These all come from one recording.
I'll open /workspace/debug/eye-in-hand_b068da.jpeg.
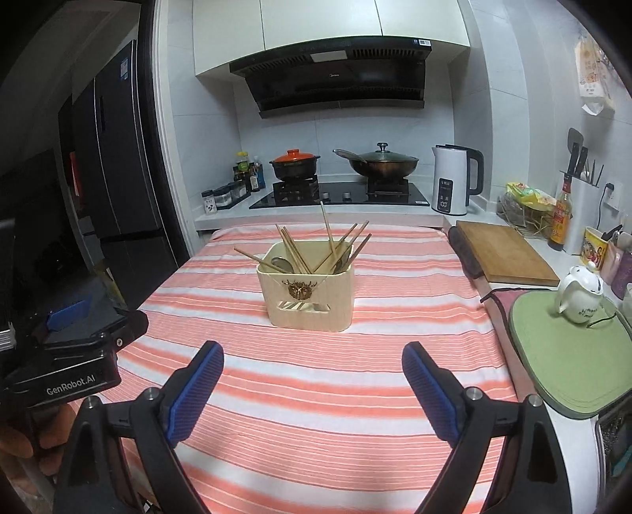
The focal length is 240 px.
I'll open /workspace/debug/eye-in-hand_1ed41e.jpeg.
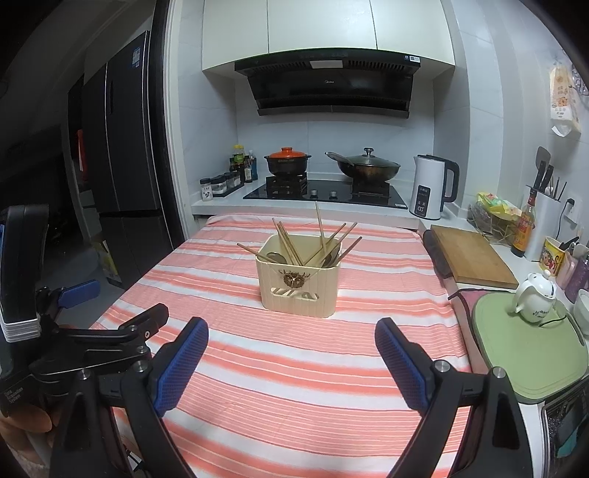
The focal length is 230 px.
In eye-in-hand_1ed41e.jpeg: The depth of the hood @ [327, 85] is 94 centimeters.
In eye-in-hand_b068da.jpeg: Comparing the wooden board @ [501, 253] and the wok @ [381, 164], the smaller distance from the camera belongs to the wooden board.
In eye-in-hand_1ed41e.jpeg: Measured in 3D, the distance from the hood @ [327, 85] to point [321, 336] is 118 centimeters.
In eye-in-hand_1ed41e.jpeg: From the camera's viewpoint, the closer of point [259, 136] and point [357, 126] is point [357, 126].
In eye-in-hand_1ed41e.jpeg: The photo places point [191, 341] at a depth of 9 centimeters.
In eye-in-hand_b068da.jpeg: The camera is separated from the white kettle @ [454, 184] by 68 centimeters.
